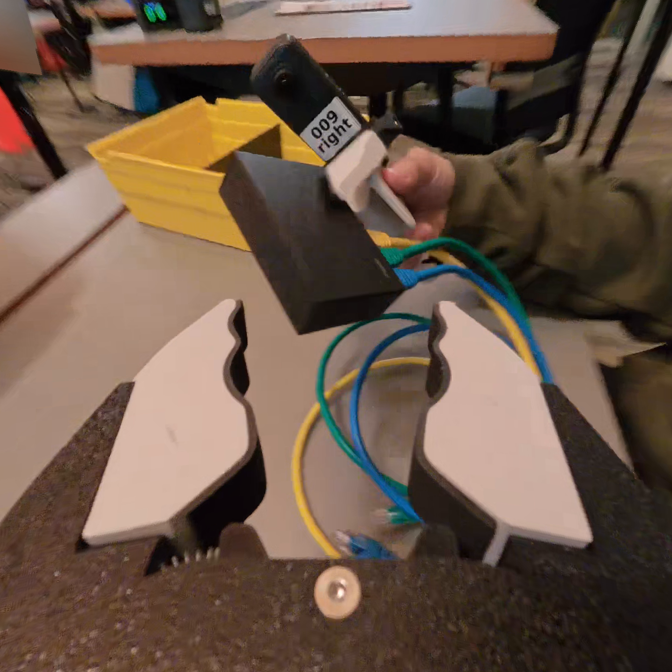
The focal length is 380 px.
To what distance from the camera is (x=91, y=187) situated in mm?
620

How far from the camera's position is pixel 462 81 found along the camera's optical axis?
3196 mm

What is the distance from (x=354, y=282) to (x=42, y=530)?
12.1 cm

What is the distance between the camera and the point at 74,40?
11.016ft

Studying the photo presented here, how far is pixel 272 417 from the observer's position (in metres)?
0.31

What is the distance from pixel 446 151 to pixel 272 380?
3.777 feet

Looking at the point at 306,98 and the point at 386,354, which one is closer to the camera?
the point at 306,98

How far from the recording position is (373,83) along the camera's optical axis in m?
0.62

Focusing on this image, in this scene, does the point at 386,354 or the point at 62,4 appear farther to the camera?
the point at 62,4

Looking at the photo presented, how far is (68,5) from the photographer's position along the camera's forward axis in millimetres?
2793

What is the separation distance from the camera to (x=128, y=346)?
0.37 metres

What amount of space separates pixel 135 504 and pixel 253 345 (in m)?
0.30

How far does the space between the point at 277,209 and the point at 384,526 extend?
207 millimetres

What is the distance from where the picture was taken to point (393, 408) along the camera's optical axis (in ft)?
1.01

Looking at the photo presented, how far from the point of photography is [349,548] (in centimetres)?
23.5

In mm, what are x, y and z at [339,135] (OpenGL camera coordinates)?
(3, 158, -297)

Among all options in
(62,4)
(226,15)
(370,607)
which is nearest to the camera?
(370,607)

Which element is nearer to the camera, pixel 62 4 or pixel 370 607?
pixel 370 607

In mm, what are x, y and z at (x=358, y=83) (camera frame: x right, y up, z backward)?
(39, 420, -627)

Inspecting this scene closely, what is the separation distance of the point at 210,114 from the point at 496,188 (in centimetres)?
48.9

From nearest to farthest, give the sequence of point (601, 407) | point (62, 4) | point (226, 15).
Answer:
1. point (601, 407)
2. point (226, 15)
3. point (62, 4)

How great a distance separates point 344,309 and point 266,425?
0.18 m

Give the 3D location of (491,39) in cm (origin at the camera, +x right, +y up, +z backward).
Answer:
(22.1, 42.0, -53.1)
